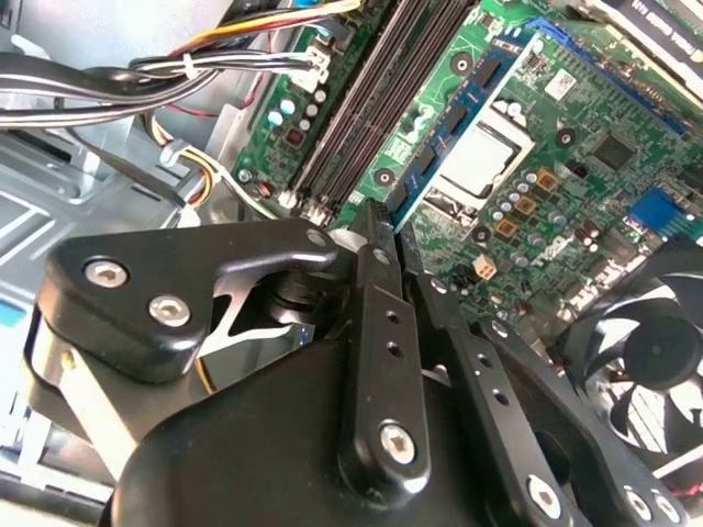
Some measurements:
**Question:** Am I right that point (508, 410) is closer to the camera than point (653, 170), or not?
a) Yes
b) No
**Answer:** a

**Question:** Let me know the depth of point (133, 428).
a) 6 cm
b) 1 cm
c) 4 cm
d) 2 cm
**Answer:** a

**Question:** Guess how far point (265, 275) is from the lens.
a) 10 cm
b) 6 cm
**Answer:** a

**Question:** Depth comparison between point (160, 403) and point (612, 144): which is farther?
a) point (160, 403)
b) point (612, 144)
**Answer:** b

